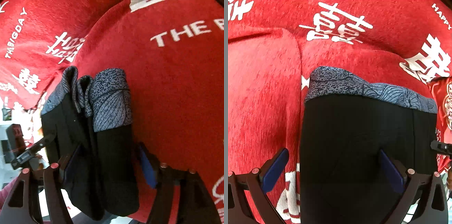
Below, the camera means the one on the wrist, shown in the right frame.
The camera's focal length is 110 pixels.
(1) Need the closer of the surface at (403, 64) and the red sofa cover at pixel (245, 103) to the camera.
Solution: red sofa cover at pixel (245, 103)
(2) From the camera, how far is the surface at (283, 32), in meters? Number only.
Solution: 0.184
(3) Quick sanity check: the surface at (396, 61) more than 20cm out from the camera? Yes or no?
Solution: Yes
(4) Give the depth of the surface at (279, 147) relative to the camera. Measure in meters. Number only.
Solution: 0.133
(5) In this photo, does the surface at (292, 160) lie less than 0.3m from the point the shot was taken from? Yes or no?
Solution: Yes
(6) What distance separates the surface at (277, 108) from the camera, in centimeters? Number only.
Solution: 14.9
